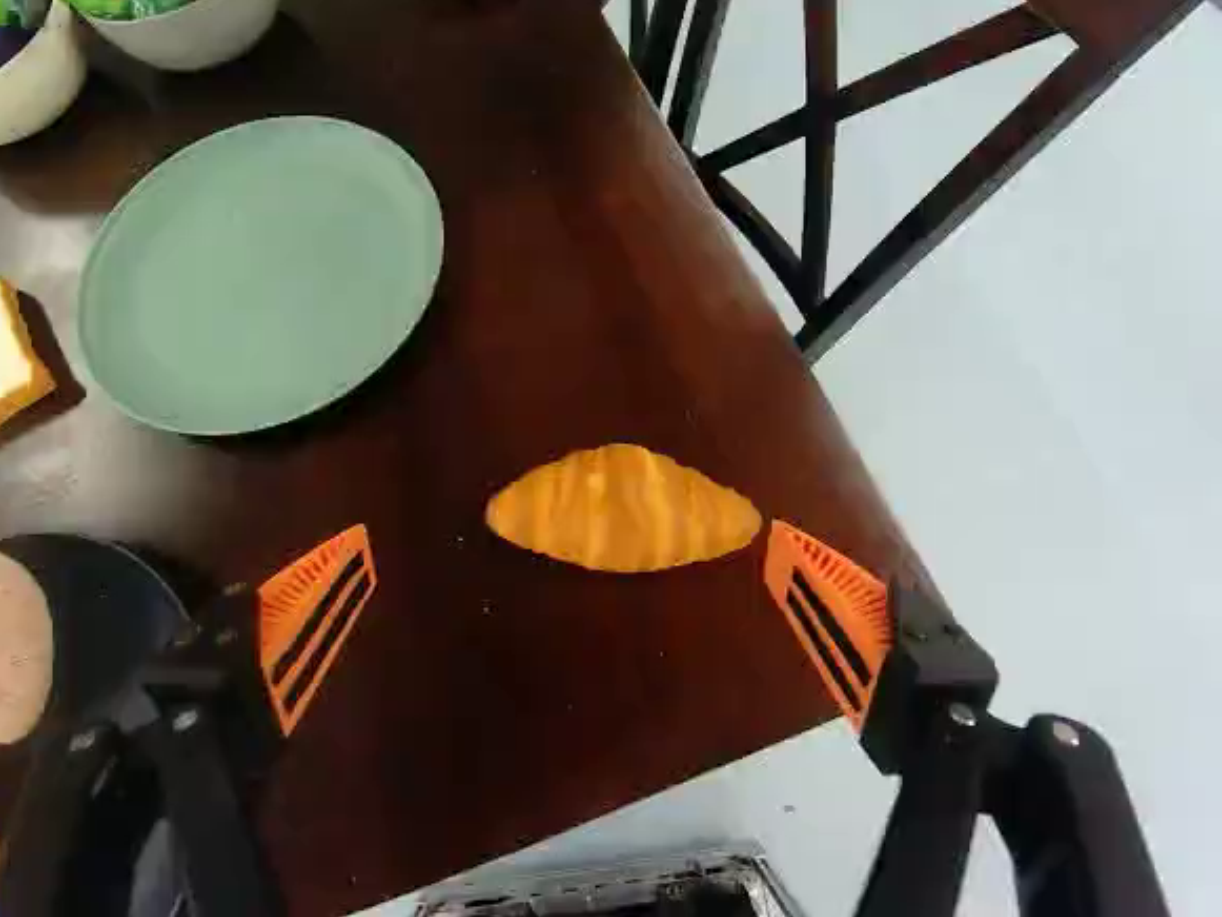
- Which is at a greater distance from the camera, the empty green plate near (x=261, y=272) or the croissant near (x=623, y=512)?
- the empty green plate
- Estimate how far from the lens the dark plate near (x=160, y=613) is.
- around 27.2 centimetres
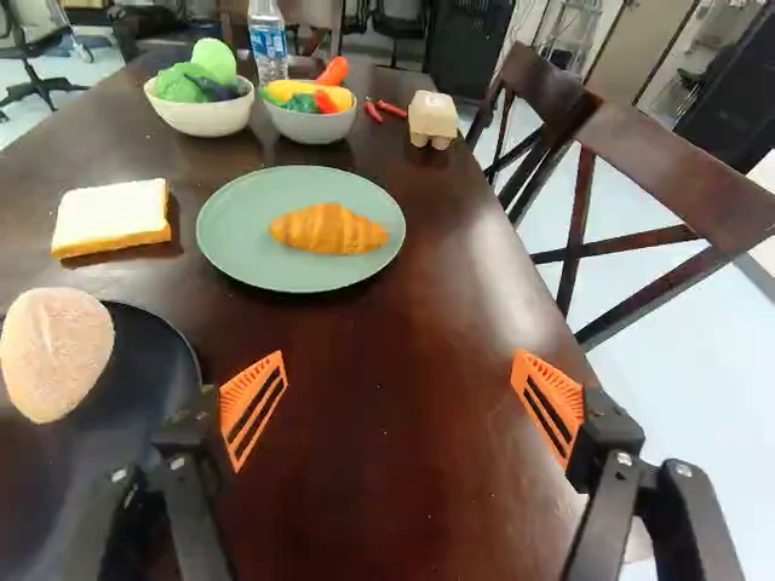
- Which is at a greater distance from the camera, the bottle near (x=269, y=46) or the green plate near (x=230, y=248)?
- the bottle
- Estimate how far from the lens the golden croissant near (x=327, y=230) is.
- around 33.9 centimetres
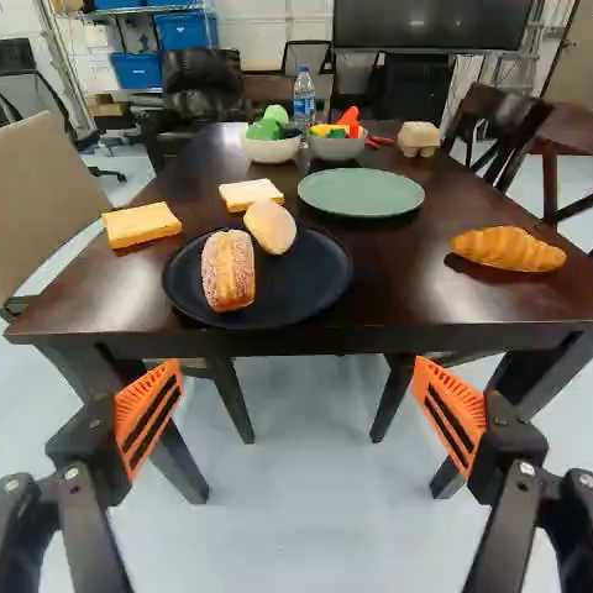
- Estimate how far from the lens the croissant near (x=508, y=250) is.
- around 37.3 centimetres
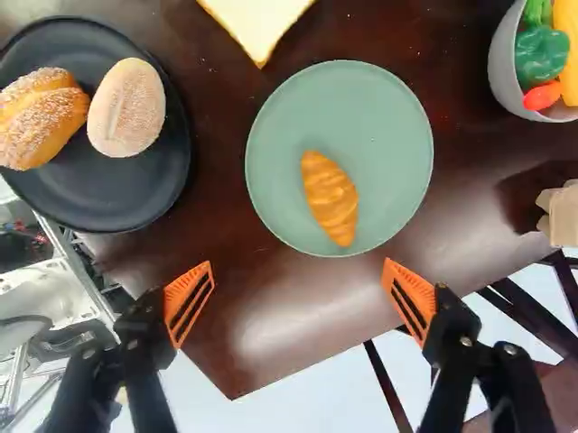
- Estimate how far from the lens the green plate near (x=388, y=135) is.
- around 29.1 centimetres
